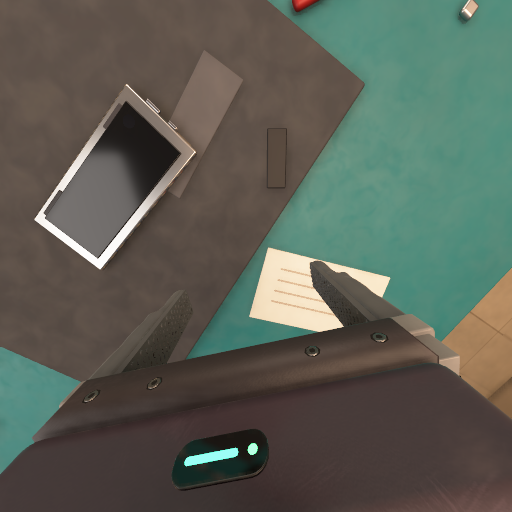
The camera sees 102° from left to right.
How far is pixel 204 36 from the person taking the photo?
26.1cm

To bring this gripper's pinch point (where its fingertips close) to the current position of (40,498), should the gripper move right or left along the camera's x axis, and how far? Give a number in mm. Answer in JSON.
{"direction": "left", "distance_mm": 37}

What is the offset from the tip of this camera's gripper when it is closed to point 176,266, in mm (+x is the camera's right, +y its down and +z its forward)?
(-123, -12, 148)

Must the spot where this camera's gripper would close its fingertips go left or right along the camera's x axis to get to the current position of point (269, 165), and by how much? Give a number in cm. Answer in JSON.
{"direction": "right", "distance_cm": 2.5}

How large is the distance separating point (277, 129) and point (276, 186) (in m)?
0.075

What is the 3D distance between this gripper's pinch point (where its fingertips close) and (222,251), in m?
0.156

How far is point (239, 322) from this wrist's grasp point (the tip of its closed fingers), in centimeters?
20.9

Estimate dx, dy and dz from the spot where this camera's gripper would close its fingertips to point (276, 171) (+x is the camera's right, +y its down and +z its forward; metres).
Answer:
(0.035, -0.151, 0.114)

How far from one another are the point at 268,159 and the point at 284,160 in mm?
23

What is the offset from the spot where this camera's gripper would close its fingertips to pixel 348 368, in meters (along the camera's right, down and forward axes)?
(0.030, 0.001, -0.129)

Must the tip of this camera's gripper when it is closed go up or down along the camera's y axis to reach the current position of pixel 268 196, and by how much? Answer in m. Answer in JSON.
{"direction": "up", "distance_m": 0.118}

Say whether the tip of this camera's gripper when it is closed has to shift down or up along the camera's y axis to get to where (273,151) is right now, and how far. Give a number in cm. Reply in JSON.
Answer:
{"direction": "up", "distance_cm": 17.7}

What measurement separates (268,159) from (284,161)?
0.91 inches

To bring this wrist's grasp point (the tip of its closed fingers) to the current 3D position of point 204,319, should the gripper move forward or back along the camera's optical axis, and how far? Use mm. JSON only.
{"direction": "forward", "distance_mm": 172}

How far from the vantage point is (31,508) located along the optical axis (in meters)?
0.039

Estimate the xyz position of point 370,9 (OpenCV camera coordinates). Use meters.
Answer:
(0.149, -0.320, 0.267)

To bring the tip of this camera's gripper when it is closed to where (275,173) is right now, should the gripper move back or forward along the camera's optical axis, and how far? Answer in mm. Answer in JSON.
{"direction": "forward", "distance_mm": 115}

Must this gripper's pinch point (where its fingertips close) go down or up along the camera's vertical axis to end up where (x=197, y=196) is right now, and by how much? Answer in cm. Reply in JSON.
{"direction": "up", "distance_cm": 11.8}

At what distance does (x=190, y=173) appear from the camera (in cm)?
29.6

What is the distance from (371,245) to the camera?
342mm
